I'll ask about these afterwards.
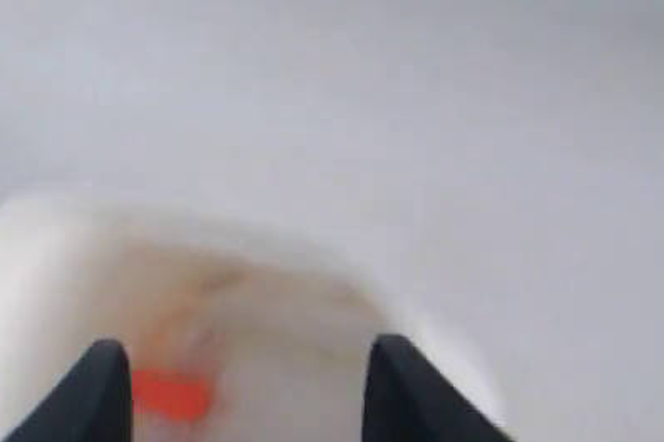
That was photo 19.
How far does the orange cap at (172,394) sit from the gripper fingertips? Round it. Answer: ~24 centimeters.
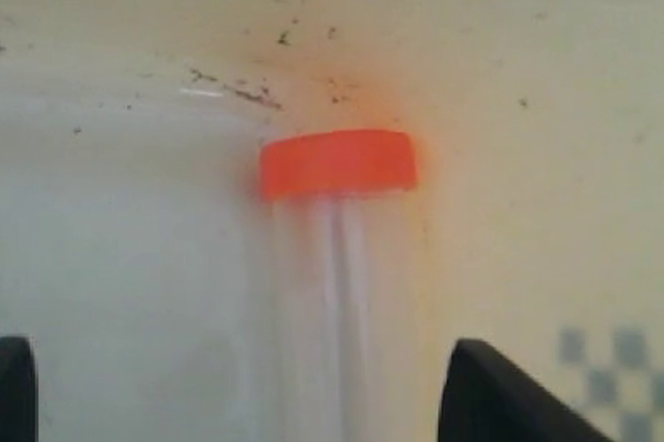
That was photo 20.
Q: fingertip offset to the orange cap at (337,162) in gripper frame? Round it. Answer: Right 2 centimeters; up 1 centimeter; forward 7 centimeters.
